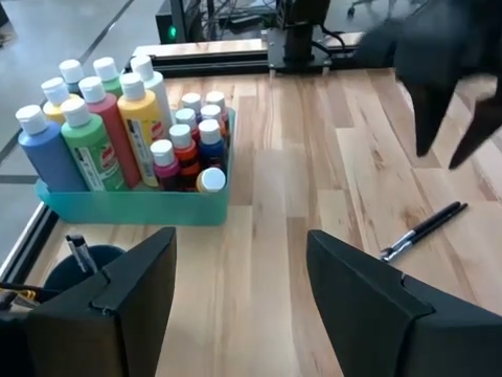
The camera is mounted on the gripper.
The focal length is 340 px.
Along the gripper's forward direction, how far do the fingertips have left to the translucent green tray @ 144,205? Measure in centimeters. Approx. 29.7 centimetres.
How close are the fingertips to the blue bottle @ 40,137, distance-wise? Measure in centimeters. Approx. 35.2 centimetres.
Is the translucent green tray positioned to the left or right of the gripper in this frame? Left.
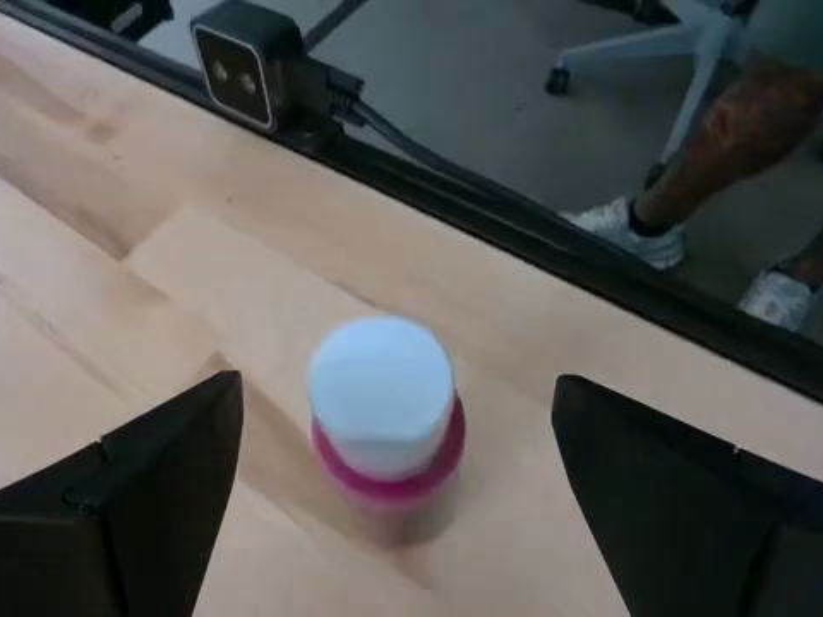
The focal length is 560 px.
How close are the fingertips to the pink paint bottle, distance-wise? Measure in centimeters. Approx. 1.1 centimetres.
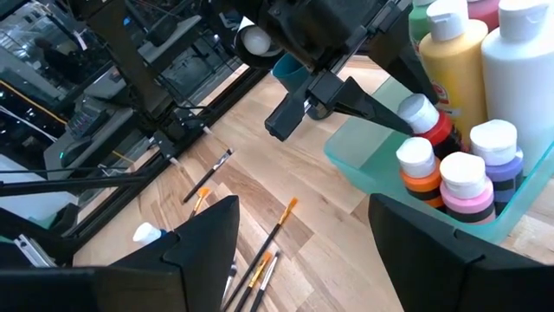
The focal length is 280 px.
How close are the fingertips to the white cap @ 493,135, distance-wise? Measure in centimeters. Approx. 16.4 centimetres.
